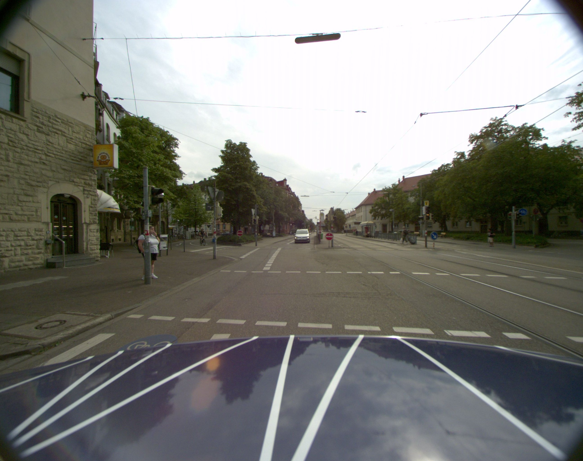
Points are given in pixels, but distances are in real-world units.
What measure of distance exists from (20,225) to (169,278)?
16.7 feet

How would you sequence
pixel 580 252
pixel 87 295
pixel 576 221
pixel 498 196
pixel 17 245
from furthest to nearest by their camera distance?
pixel 576 221, pixel 498 196, pixel 580 252, pixel 17 245, pixel 87 295

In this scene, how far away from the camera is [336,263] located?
10164 millimetres

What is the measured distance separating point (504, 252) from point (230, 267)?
19.0m

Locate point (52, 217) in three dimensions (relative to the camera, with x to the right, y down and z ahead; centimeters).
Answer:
(-919, -59, 783)

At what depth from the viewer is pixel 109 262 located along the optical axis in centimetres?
1000

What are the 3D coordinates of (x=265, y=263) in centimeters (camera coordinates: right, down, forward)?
(-137, 154, 1016)

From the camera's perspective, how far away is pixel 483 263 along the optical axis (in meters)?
9.64

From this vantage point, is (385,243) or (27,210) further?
(385,243)

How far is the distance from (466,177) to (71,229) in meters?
31.2

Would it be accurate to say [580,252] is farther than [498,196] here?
No

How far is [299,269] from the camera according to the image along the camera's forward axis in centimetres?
835

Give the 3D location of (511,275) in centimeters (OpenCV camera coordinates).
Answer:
(761, 147, 710)

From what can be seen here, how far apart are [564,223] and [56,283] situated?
60286 mm

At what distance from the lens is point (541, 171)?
17.8 metres

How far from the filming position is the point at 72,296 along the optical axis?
5.06 m

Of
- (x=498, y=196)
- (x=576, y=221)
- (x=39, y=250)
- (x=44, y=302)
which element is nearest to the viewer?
(x=44, y=302)

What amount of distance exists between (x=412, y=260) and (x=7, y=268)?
15.7 metres

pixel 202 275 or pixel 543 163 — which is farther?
pixel 543 163

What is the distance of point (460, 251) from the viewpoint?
1515 centimetres

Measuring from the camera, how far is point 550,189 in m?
18.9

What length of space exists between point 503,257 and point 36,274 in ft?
70.5

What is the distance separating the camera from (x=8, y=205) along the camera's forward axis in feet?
21.3
